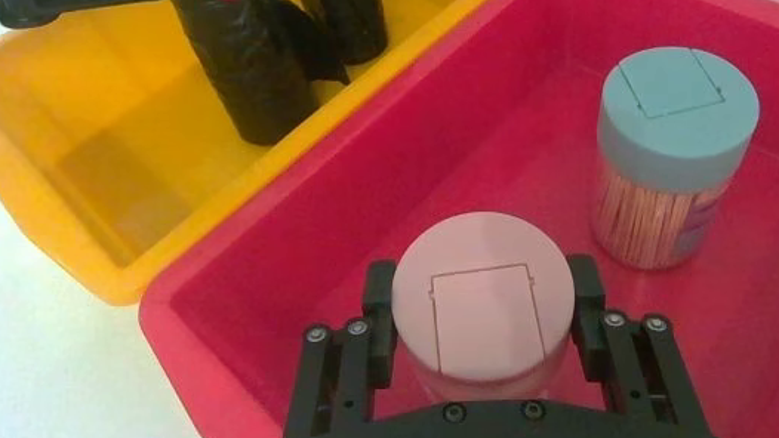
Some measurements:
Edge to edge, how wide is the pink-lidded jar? 5 centimeters
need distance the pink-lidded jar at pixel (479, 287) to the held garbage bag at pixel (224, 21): 16 centimeters
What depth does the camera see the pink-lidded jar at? 15 centimeters
